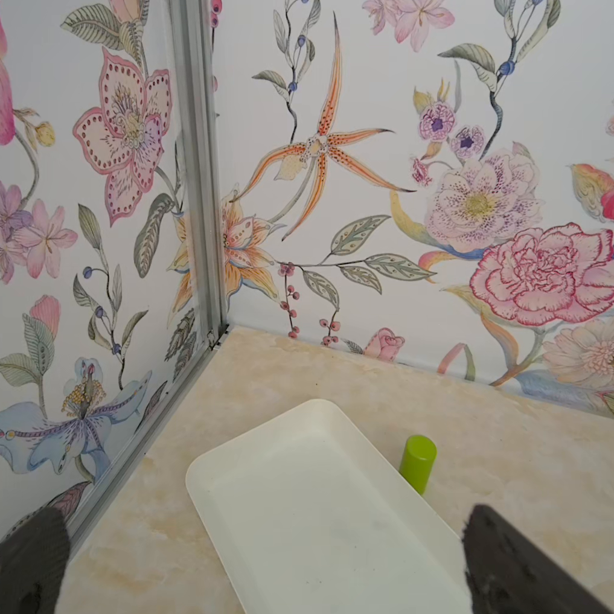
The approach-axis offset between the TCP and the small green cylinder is 22.8 cm.
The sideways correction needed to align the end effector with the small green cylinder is 14.8 cm right.
